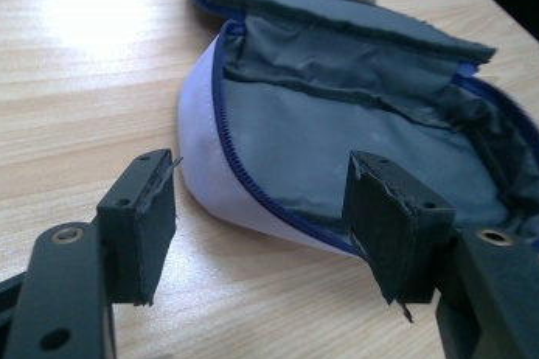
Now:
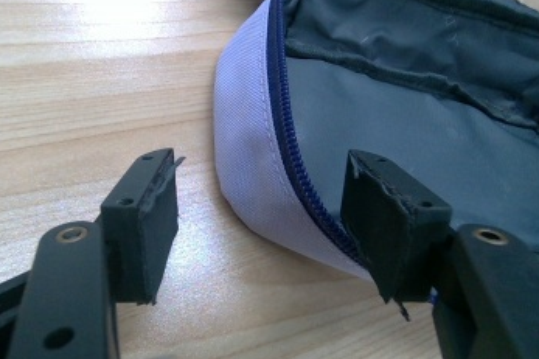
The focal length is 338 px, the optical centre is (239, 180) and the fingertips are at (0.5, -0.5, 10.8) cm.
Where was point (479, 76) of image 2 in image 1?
[398, 89]
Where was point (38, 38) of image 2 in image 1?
[37, 76]
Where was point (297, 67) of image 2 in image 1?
[246, 89]
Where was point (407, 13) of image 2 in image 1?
[332, 43]
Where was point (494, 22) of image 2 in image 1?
[402, 47]
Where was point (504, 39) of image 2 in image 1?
[413, 60]
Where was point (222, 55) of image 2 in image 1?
[184, 82]
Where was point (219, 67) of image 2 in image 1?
[182, 92]
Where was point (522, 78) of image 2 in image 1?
[433, 89]
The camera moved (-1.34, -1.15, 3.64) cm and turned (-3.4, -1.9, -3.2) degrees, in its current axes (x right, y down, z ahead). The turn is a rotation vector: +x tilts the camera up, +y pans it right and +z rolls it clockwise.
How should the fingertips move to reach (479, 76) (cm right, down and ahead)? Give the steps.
Same point in image 1: (398, 89)
Lens distortion: small
With the camera's turn undone = (398, 89) rotated by (3.4, 1.9, 3.2) degrees = (420, 75)
Parallax in x = 420 - 479 = -59 px
Pixels from centre = 420 - 239 = 181 px
Depth = (focal length × move right - pixels from centre × move ahead) / parallax = (338 × (-1.34) - 181 × 3.64) / (-59) = (-452.92 - 658.84) / (-59) = -1111.76 / (-59) = 18.8 cm
Right of the camera ≈ 13.5 cm
Down from the camera ≈ -5.8 cm
Offset = (right, down, depth) - fingertips = (13.5, -5.8, 18.8) - (0.5, -0.5, 10.8) = (13.0, -5.3, 8.0) cm
Would closing now pinch that exact spot? no
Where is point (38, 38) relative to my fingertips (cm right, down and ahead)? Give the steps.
Same point in image 1: (37, 76)
Lens distortion: small
With the camera's turn undone = (37, 76) rotated by (3.4, 1.9, 3.2) degrees = (55, 45)
Parallax in x = 55 - 38 = 17 px
Pixels from centre = 55 - 239 = -184 px
Depth = (focal length × move right - pixels from centre × move ahead) / parallax = (338 × (-1.34) - (-184) × 3.64) / 17 = (-452.92 - (-669.76)) / 17 = 216.84 / 17 = 12.8 cm
Right of the camera ≈ -7.7 cm
Down from the camera ≈ -5.5 cm
Offset = (right, down, depth) - fingertips = (-7.7, -5.5, 12.8) - (0.5, -0.5, 10.8) = (-8.2, -5.0, 2.0) cm
Would closing now pinch that exact spot? no
